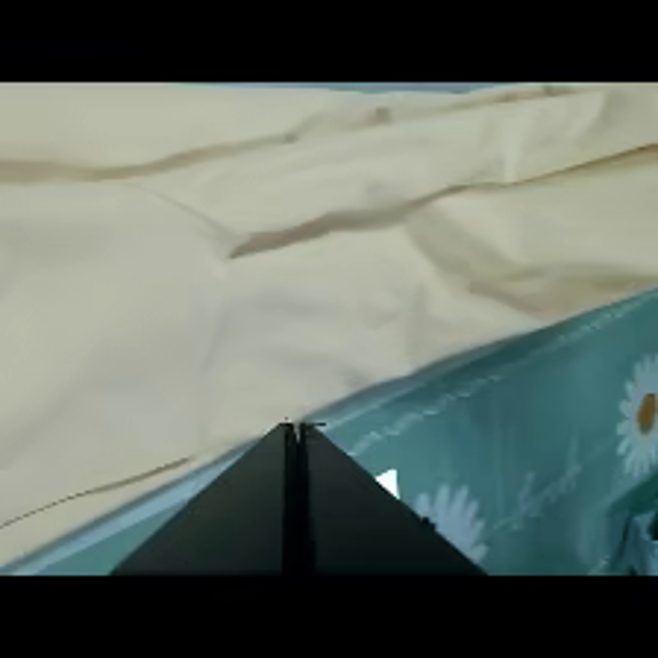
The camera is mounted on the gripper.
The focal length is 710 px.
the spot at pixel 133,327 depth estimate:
30.3 centimetres
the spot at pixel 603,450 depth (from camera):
59.6 centimetres
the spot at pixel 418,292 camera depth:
42.0 centimetres
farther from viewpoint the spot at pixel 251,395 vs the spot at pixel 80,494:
The spot at pixel 251,395
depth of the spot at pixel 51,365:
28.1 centimetres
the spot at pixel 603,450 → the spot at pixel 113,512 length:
44.3 centimetres
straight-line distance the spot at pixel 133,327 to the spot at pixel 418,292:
18.5 centimetres
